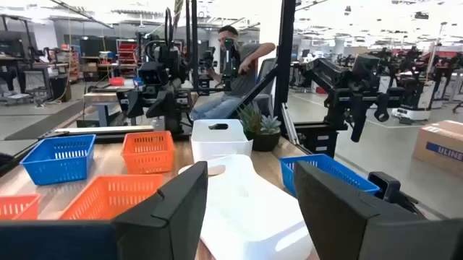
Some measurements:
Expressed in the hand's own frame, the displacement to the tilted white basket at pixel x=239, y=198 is 0.0 centimeters to the left, 21.4 centimeters down and 27.6 centimeters forward.
